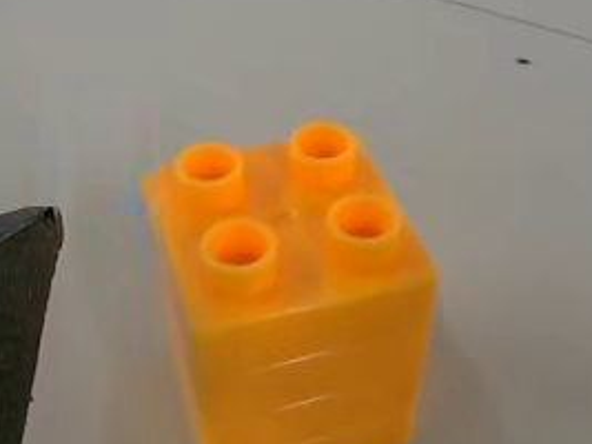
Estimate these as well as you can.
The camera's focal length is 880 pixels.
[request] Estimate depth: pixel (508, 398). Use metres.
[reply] 0.139
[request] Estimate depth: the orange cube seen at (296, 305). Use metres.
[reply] 0.109
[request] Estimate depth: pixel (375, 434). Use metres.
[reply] 0.130
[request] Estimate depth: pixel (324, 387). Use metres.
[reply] 0.120
